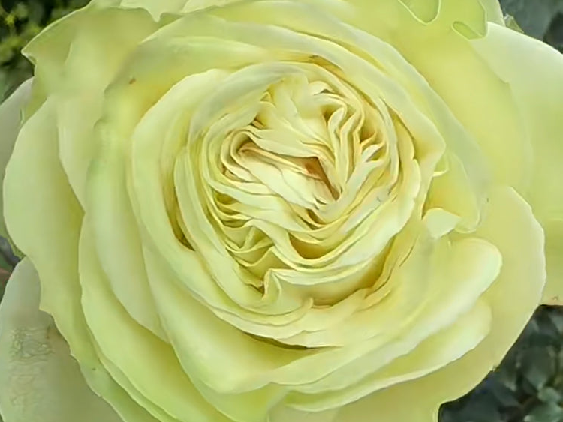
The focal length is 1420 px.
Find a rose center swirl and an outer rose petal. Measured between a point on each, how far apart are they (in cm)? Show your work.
Rose center swirl: at (302, 188), depth ≈ 26.7 cm
Outer rose petal: at (407, 411), depth ≈ 26.8 cm
Offset in the image plane ≈ 4.7 cm
Depth offset = 26.8 − 26.7 = 0.1 cm
Total distance = √(offset in the image plane² + depth offset²) = √(4.7² + 0.1²) = 4.7 cm
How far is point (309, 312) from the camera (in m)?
0.266
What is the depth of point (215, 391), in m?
0.260
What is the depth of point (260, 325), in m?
0.265
